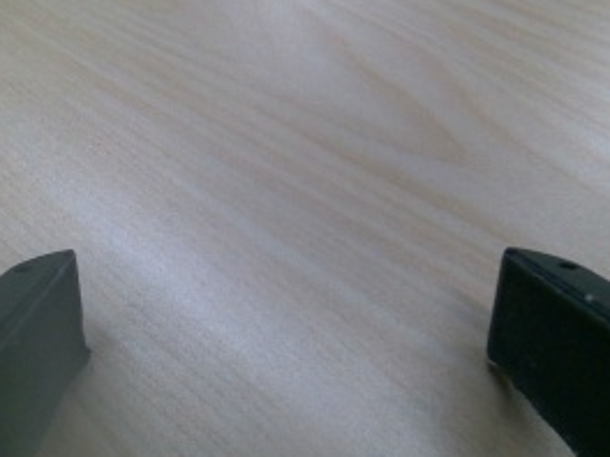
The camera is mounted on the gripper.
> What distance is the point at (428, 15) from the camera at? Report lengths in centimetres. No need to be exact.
About 15 cm from the camera.
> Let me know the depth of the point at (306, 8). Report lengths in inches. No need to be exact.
It's 6 in away.
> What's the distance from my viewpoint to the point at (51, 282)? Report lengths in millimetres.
The depth is 73 mm.
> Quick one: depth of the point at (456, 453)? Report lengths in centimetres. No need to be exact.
I'd estimate 9 cm.
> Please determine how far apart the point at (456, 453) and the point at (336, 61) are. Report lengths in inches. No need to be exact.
Approximately 4 in.
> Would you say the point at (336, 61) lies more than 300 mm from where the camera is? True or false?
false
